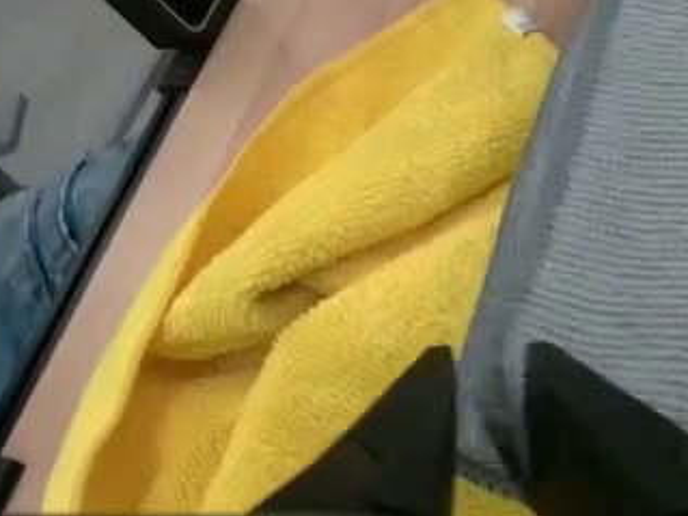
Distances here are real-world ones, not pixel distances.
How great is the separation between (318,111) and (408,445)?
0.562 ft

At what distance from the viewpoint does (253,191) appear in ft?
0.710

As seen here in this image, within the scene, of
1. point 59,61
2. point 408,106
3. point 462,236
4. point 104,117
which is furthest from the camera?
point 59,61

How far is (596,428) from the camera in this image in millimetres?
73

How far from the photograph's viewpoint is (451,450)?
82 millimetres

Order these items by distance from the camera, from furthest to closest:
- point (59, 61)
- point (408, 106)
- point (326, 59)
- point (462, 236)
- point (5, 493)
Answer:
point (59, 61)
point (326, 59)
point (5, 493)
point (408, 106)
point (462, 236)

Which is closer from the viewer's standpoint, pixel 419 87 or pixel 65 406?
pixel 419 87

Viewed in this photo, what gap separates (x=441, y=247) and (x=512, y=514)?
59mm

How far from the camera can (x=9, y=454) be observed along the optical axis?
0.850ft

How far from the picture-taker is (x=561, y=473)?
0.083 m

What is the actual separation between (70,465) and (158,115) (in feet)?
0.588

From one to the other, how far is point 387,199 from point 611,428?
105 millimetres

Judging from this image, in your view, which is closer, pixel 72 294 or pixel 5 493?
pixel 5 493

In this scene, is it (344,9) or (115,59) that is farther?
(115,59)

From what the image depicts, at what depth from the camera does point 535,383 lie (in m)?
0.094

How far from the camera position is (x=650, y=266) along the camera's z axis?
11.8 centimetres

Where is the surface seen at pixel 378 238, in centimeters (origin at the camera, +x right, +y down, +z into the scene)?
(0.9, -0.5, 17.3)

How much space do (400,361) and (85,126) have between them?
2.234 metres

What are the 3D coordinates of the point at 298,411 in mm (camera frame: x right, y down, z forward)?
(-10, 34, 158)

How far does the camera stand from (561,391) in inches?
3.30

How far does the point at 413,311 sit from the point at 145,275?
14.8 cm

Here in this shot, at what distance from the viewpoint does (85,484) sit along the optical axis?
18.3 centimetres

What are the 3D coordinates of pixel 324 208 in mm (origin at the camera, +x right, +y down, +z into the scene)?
(-4, -12, 177)
